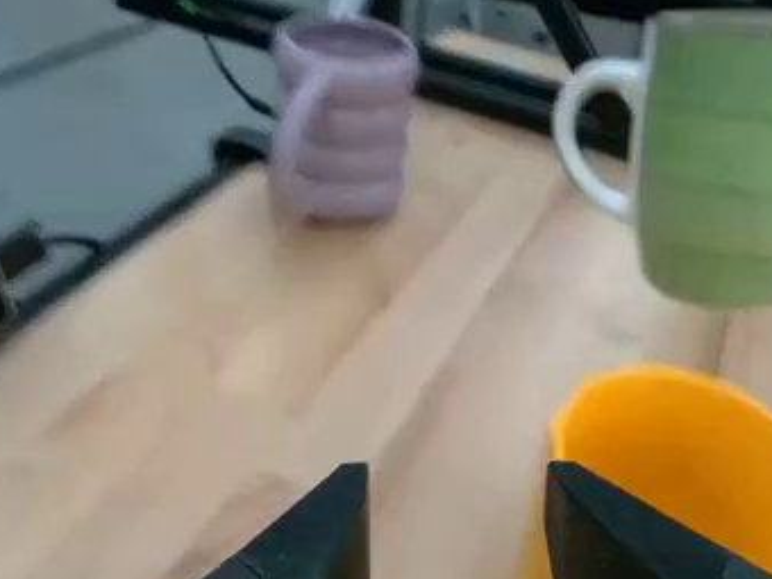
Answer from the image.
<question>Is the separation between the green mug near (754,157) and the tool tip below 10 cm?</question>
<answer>nope</answer>
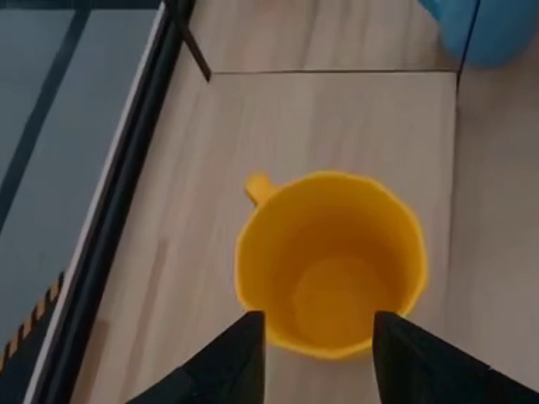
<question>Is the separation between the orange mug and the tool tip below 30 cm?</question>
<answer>yep</answer>
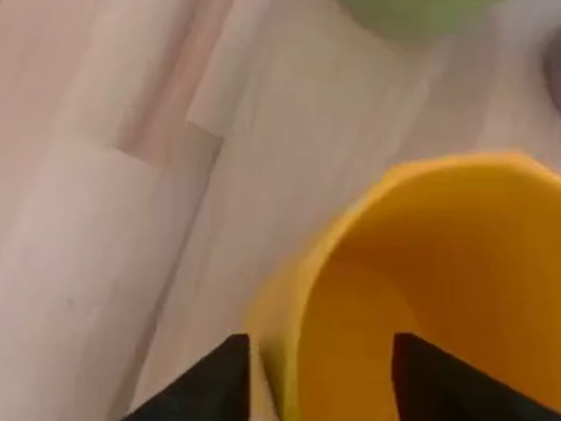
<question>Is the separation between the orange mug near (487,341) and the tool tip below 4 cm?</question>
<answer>nope</answer>
